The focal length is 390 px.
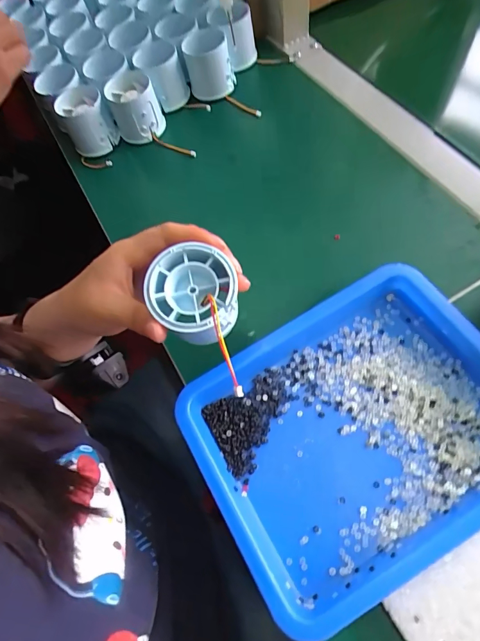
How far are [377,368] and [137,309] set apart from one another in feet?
0.610

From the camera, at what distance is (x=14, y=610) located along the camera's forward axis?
0.178 meters

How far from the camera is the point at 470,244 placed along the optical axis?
0.331m

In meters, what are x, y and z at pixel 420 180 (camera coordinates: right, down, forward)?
(0.182, -0.141, 0.390)

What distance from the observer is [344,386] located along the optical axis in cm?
29.7

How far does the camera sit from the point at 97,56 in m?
0.451

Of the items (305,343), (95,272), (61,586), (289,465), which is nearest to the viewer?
(61,586)

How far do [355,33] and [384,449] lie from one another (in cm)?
56.8

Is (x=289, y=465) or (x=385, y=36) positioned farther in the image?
(x=385, y=36)

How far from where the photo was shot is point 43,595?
19.2cm

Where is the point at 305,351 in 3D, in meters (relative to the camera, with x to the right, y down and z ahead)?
(0.053, 0.025, 0.313)

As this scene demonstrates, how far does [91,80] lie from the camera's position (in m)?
0.435

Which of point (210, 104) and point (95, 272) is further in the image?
point (210, 104)

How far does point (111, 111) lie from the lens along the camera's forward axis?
0.431 metres

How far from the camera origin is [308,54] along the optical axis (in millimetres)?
483

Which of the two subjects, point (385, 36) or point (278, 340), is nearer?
point (278, 340)

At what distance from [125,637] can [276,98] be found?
500mm

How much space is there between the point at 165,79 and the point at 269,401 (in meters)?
0.381

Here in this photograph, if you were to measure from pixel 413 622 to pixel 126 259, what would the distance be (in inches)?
10.92

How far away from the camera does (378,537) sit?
0.253m

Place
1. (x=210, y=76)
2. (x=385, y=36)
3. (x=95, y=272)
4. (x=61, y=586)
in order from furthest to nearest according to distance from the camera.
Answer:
(x=385, y=36) → (x=210, y=76) → (x=95, y=272) → (x=61, y=586)

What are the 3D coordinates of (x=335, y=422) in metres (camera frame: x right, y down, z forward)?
(0.071, 0.076, 0.287)

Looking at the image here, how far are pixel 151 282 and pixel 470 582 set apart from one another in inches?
10.06
